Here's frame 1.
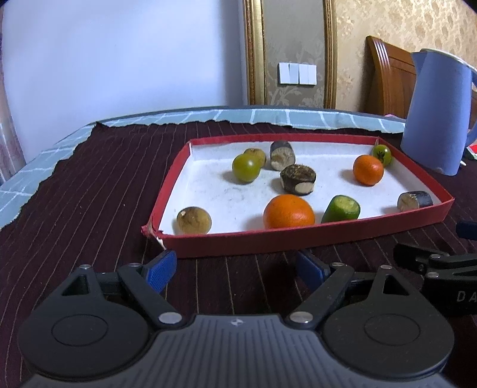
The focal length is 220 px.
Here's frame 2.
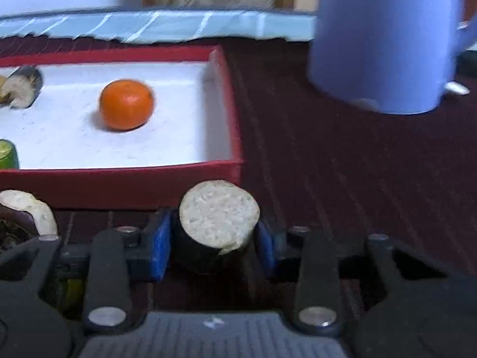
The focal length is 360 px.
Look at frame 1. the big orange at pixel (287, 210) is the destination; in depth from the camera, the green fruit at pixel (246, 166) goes closer
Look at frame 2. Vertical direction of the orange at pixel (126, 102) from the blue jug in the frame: down
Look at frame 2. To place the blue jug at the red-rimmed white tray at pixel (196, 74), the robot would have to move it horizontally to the left in the image.
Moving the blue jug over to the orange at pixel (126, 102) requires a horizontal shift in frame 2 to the left.
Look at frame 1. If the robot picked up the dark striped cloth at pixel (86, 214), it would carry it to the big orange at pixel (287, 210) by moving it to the right in the frame.
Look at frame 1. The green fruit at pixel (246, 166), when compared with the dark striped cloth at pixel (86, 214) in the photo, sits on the right.
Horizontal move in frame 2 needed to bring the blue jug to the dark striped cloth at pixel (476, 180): right.
